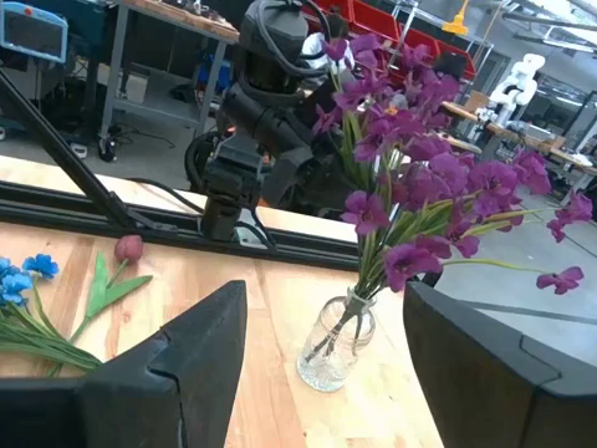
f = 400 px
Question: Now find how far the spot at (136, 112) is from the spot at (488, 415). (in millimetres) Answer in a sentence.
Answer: Going straight from the spot at (488, 415) to the spot at (136, 112) covers 2827mm.

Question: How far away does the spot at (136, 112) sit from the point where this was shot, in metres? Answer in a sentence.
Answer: The spot at (136, 112) appears at a camera distance of 2.57m.

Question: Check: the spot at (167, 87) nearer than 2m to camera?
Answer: no

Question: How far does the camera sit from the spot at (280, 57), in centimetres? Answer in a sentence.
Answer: The camera sees the spot at (280, 57) at a depth of 37cm.

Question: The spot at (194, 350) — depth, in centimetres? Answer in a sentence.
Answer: In camera coordinates, the spot at (194, 350) has a depth of 7cm.

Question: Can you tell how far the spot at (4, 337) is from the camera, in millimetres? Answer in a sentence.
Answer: From the lens, the spot at (4, 337) is about 351mm away.

